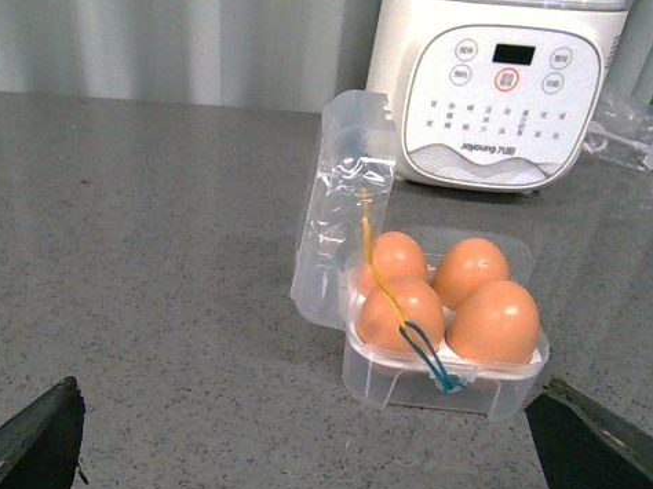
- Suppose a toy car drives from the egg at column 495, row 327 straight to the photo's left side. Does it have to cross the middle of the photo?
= yes
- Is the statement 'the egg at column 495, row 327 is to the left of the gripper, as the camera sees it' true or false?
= false
